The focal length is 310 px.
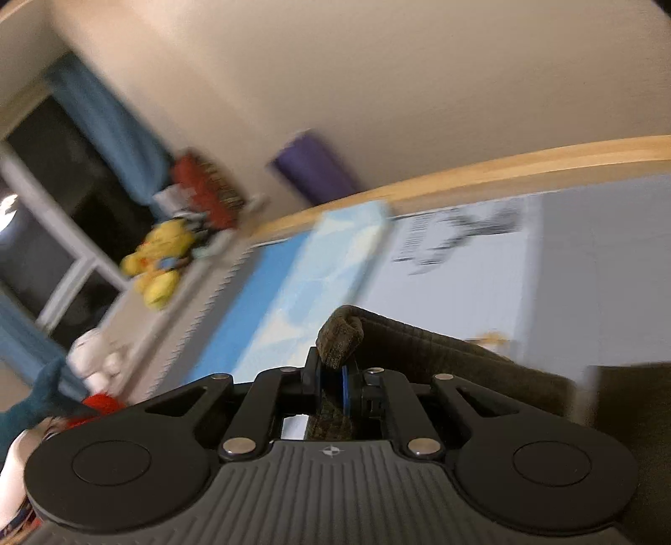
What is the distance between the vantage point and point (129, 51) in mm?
896

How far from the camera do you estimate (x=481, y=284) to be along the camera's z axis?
1.383 feet

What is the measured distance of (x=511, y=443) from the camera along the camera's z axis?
0.171 feet

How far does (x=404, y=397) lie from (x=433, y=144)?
1024 mm

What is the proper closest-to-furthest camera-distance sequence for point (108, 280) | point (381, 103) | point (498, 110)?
point (498, 110) < point (381, 103) < point (108, 280)

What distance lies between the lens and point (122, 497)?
0.115ft

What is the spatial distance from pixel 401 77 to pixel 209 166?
0.805 metres

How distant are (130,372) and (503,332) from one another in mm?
1207

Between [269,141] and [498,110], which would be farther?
[269,141]

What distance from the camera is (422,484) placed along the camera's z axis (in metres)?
0.046

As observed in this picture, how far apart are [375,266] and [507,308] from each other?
30.4 centimetres

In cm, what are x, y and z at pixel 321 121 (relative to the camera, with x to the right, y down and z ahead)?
(-4.1, -60.0, 106.1)

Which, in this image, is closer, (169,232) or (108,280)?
(169,232)

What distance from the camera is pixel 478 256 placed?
458mm

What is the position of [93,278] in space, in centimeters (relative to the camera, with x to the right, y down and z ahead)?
(-151.4, -2.3, 156.3)

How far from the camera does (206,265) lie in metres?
1.189

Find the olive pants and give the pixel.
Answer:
(440, 352)

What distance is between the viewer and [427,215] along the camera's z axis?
0.618 metres
